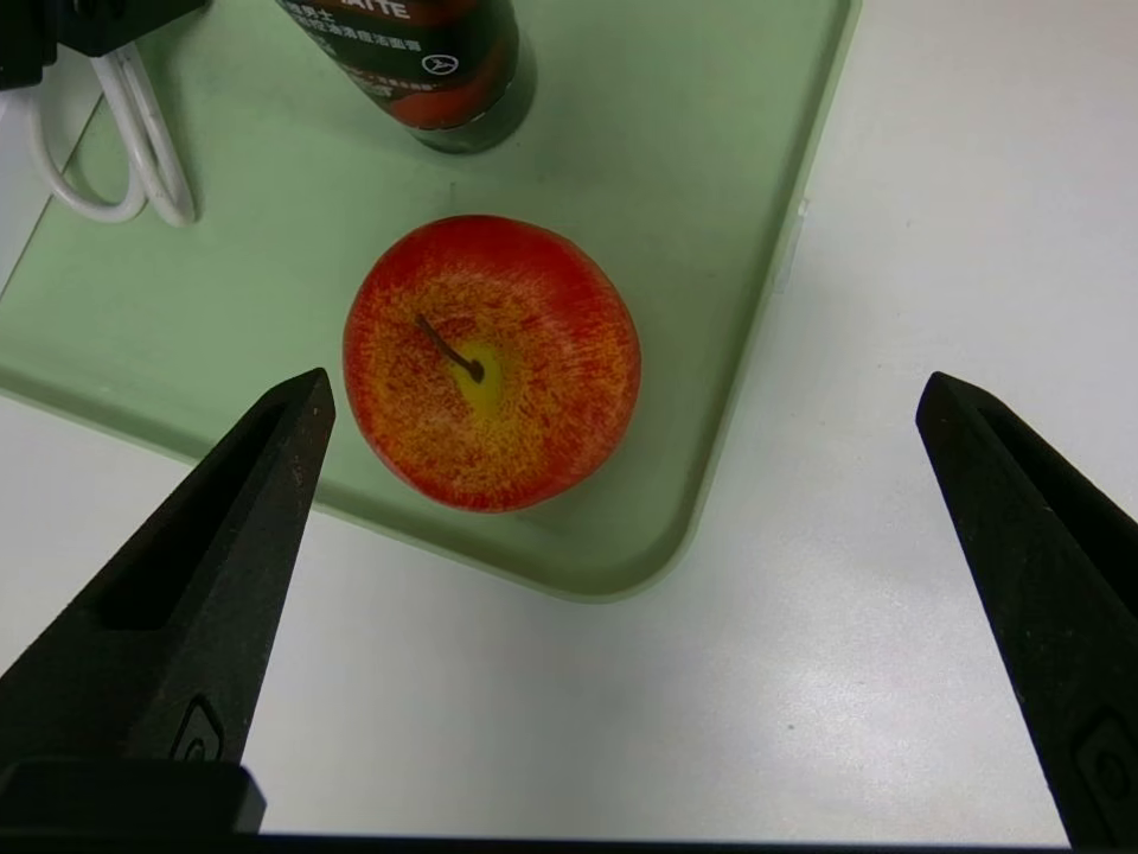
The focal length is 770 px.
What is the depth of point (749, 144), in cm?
23.6
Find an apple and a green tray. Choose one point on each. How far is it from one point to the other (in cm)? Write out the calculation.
Apple: at (488, 327), depth ≈ 18.4 cm
Green tray: at (157, 318), depth ≈ 27.9 cm
Offset in the image plane ≈ 13.1 cm
Depth offset = 27.9 - 18.4 = 9.5 cm
Total distance = sqrt(offset in the image plane^2 + depth offset^2) = sqrt(13.1^2 + 9.5^2) = 16.2 cm
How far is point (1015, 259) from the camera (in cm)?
22.4
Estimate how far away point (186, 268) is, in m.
0.276
